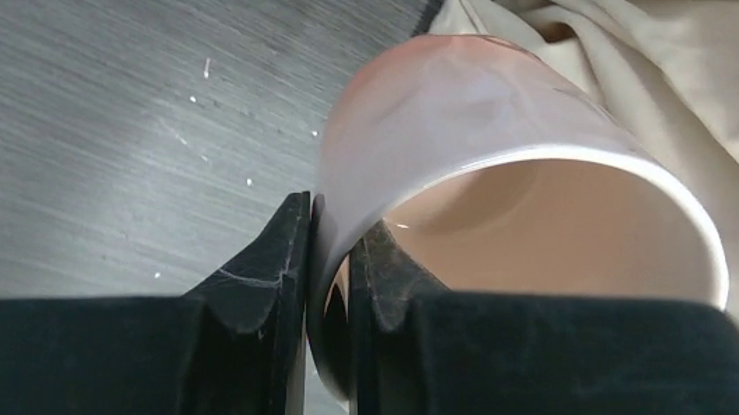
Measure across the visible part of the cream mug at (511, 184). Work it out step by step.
Actual size ≈ 6.7 cm
Edge pixels: (317, 226), (648, 155)
Size in pixels = √((648 − 317)² + (226 − 155)²) = 339 px
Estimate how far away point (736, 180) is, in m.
0.205
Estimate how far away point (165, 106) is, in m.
0.278
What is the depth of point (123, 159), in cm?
28.0
